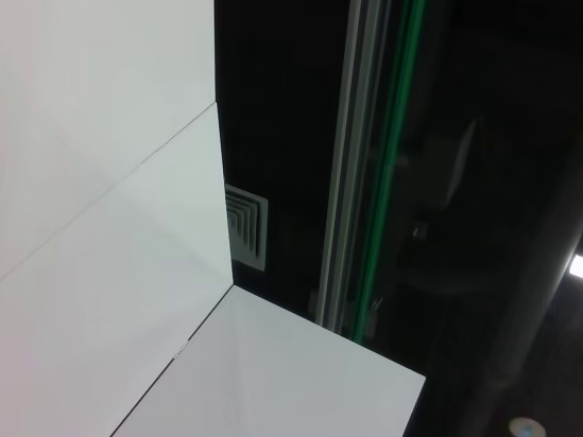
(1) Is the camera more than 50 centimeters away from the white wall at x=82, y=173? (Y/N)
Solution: Y
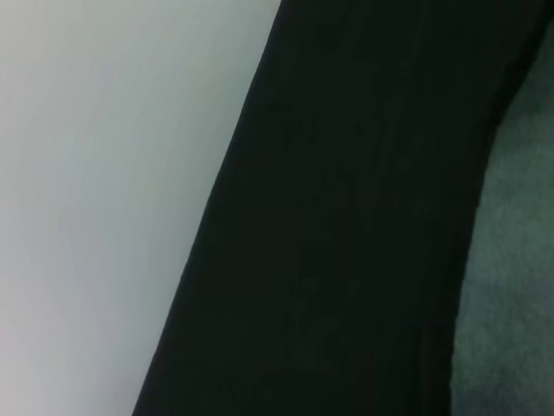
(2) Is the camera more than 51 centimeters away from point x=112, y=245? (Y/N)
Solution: N
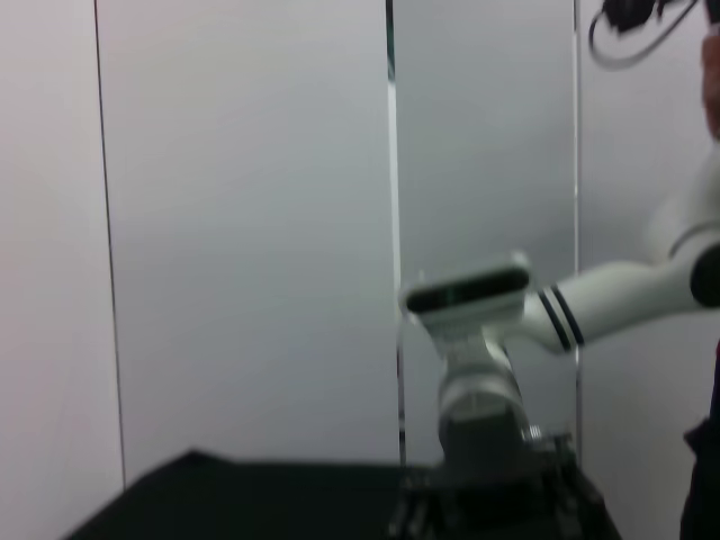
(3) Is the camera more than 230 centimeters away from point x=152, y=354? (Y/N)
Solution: N
